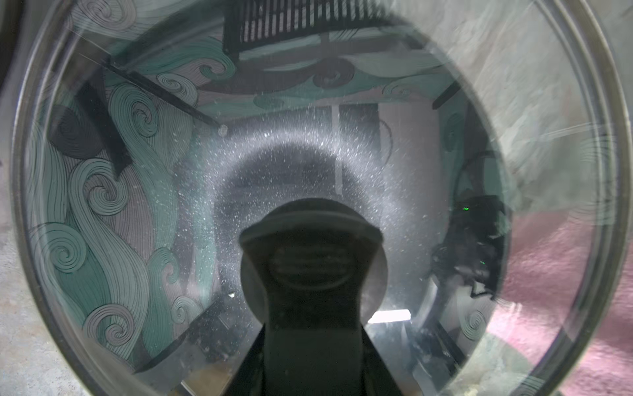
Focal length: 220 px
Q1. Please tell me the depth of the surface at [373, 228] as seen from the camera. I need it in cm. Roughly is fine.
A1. 7 cm

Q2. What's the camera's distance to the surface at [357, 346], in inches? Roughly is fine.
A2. 3 in

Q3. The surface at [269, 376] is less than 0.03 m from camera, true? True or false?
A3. False

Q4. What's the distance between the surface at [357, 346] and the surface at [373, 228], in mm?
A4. 36 mm

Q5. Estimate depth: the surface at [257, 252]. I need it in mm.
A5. 69 mm

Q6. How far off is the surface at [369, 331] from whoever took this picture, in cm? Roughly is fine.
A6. 20 cm

